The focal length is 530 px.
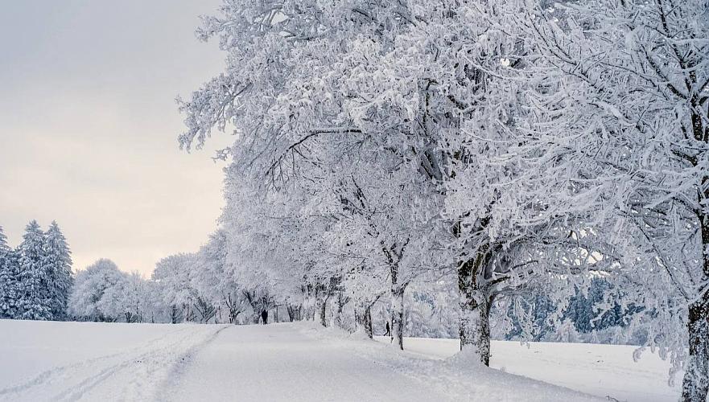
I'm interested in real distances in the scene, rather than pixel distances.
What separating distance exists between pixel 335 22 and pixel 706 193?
22.9 feet

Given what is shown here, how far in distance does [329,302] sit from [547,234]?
1068 inches

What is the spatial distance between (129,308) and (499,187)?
8235cm

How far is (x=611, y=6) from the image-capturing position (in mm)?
5820

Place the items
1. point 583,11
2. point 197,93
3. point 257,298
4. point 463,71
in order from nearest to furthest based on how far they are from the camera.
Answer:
point 583,11
point 463,71
point 197,93
point 257,298

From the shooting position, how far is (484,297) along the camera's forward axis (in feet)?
38.5

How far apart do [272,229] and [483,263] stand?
17.1 metres

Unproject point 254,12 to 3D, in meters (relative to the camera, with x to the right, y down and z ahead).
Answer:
(-2.09, -3.95, 11.09)

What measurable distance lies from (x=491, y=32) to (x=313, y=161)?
7.15m

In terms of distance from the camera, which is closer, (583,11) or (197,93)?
(583,11)

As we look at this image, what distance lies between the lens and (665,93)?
5.72m

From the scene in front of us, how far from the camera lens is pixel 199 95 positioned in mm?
11023

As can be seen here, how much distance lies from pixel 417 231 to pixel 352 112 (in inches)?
224

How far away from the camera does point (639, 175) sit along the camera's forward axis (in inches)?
241

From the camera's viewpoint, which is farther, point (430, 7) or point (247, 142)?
point (247, 142)

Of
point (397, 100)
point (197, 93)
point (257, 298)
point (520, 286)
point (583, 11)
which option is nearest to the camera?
point (583, 11)

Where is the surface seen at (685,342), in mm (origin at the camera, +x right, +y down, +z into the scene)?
(5713, 2439, 9148)

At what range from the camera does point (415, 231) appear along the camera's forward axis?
13.0m

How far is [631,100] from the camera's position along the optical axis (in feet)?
19.3

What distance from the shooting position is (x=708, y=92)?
5.72 metres

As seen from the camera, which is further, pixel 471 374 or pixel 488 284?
pixel 488 284

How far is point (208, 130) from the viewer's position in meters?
10.9

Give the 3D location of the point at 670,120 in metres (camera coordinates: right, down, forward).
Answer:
(3.43, -0.88, 5.74)
